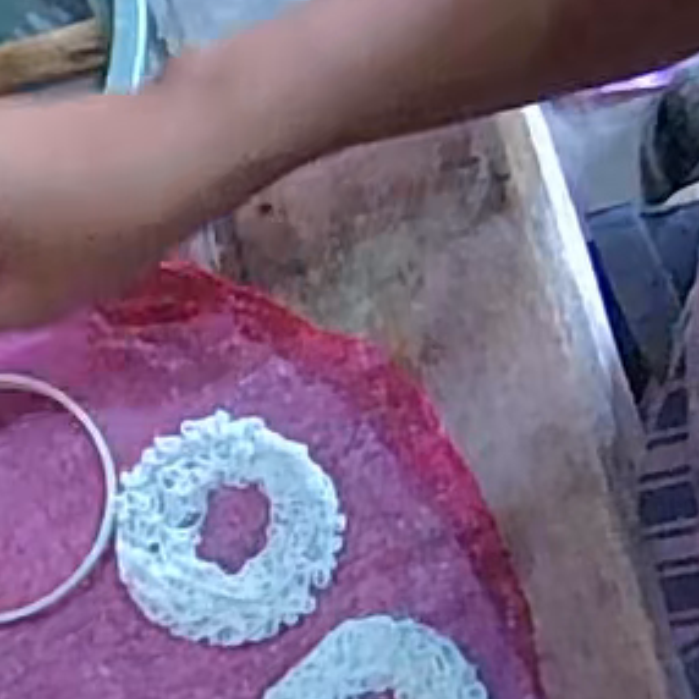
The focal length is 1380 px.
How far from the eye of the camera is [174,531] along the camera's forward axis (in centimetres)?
49.5

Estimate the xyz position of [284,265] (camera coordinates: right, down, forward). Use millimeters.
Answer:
(-24, -32, 530)

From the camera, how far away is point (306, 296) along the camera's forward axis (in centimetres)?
52.7

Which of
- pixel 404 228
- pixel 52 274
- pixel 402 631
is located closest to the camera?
pixel 52 274

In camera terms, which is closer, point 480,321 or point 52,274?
point 52,274

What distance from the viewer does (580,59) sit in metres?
0.48

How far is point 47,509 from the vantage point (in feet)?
1.66

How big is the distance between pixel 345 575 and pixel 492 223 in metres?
0.15

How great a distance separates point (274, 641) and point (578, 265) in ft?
0.62

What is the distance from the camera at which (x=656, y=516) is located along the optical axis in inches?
19.41

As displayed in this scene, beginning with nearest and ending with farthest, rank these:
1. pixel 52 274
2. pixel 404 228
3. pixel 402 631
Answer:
pixel 52 274 → pixel 402 631 → pixel 404 228

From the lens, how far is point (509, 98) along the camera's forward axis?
1.583 ft

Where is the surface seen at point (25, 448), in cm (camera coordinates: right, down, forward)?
(-11.8, 3.6, 51.2)

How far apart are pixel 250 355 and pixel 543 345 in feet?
0.36

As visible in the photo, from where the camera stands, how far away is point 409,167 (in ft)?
1.77

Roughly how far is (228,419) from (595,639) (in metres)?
0.15

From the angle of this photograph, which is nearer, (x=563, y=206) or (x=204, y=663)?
(x=204, y=663)

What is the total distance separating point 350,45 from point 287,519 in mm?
168

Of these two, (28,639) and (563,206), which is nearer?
(28,639)

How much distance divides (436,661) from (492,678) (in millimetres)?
23

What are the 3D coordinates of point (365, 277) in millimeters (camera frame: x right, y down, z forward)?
(6, -28, 530)

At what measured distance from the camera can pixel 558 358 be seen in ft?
1.70

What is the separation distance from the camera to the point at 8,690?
49.0 centimetres
